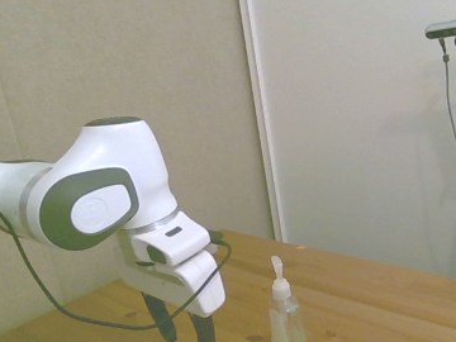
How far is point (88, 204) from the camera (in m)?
0.536
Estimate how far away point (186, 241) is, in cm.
61.0
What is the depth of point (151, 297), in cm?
72.0
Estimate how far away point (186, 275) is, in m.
0.601
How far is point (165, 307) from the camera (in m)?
0.739
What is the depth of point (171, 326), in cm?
75.0
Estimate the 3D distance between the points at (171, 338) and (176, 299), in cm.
13.1
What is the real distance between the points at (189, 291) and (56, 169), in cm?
21.4
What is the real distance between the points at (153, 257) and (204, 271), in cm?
6.4
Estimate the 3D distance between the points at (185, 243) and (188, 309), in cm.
11.0
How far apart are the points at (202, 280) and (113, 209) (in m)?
0.138
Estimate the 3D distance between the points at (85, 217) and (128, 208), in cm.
5.1
